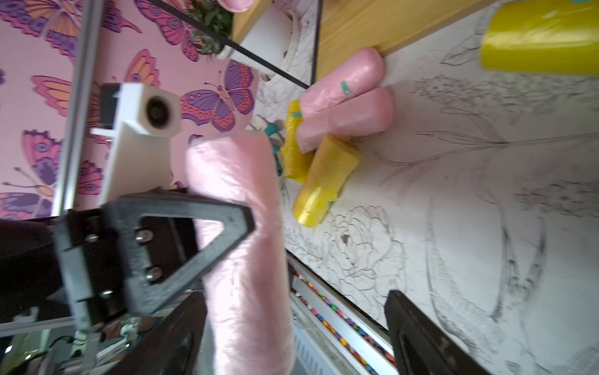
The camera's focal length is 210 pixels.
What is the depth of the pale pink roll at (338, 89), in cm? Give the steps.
Physical span ≈ 14.3 cm
Opposite edges: (303, 116), (381, 57)
Span in the image = √((381 − 303)² + (116 − 57)²) = 98 px
Depth = focal length × physical span / span in the image = 210 × 14.3 / 98 = 30.6 cm
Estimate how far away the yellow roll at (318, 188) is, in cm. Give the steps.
Physical span ≈ 13.4 cm
Opposite edges: (299, 222), (344, 144)
Span in the image = √((344 − 299)² + (222 − 144)²) = 90 px
Depth = focal length × physical span / span in the image = 210 × 13.4 / 90 = 31.3 cm
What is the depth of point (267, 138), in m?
0.127
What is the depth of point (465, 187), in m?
0.209
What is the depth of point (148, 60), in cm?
54.2
